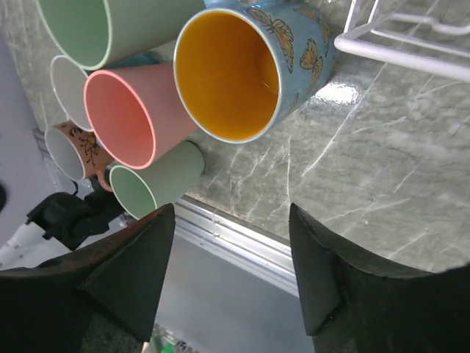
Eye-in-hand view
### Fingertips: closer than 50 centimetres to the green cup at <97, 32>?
Yep.

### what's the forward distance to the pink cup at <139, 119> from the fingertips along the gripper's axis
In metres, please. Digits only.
0.149

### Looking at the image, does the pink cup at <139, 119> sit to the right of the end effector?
Nope.

